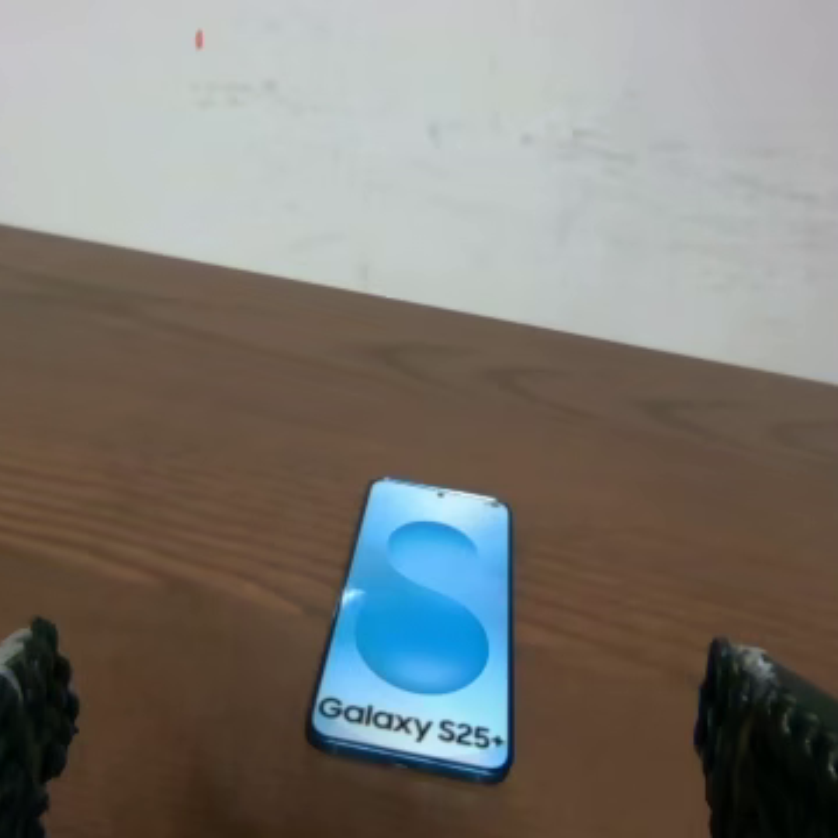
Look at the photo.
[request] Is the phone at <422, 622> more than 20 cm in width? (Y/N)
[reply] N
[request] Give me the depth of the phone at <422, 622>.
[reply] 0.314 m from the camera.
